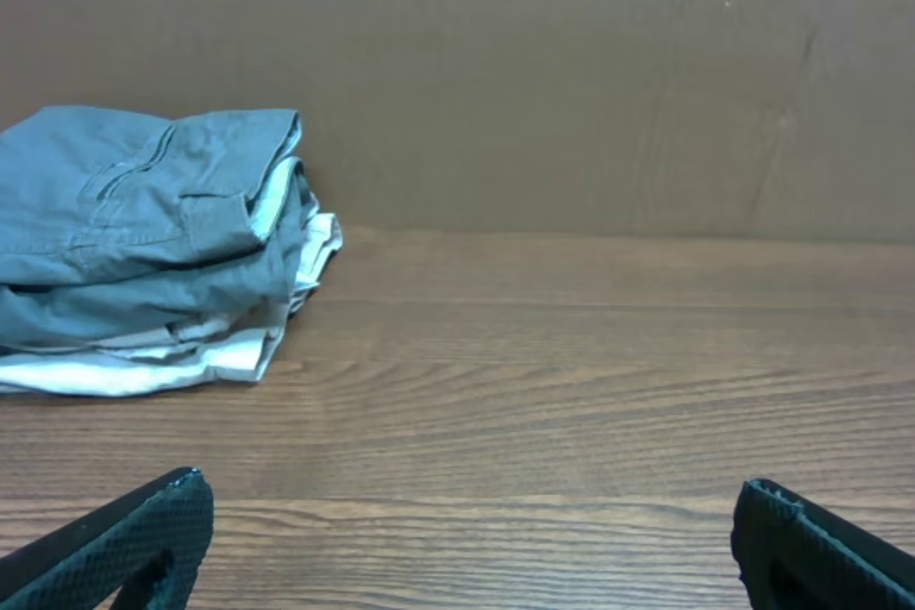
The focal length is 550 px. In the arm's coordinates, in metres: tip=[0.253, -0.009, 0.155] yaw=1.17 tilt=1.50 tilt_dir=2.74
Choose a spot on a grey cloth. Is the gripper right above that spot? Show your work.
Grey cloth: at (99, 243)
Spot straight below the gripper: below the image
Gap right in the image ≈ -0.223 m
Gap up in the image ≈ 0.238 m
Image right, in the arm's axes = (cos(yaw), sin(yaw)) = (cos(1.17), sin(1.17)) = (0.390, 0.921)
Image up, in the arm's axes = (-sin(yaw), cos(yaw)) = (-0.921, 0.390)
Move = gap right × image right + gap up × image up = -0.223 × (0.390, 0.921) + 0.238 × (-0.921, 0.390) = (-0.306, -0.113) m
Goal = tip + move = (0.253, -0.009) + (-0.306, -0.113) = (-0.053, -0.122) m
Distance to move = √((-0.306)² + (-0.113)²) = 0.326 m
Lined up (within 0.02 m)? 0.326 ≥ 0.02, so no
